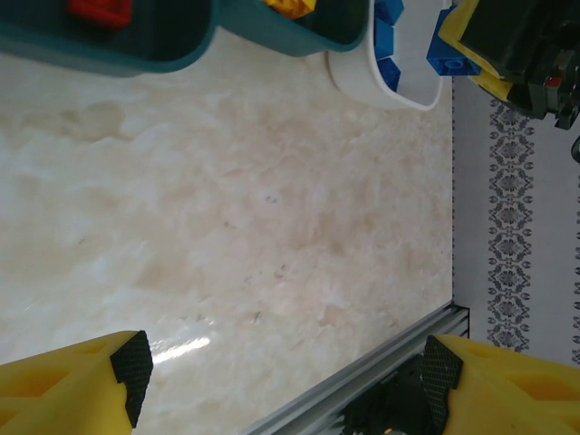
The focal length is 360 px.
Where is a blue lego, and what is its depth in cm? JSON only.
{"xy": [390, 72], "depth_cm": 43.6}
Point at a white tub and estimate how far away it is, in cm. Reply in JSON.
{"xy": [355, 72], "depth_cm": 36.2}
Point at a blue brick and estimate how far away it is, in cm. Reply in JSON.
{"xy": [383, 31], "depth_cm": 40.5}
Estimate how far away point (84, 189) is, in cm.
23.4
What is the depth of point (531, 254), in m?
0.63
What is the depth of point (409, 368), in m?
0.54
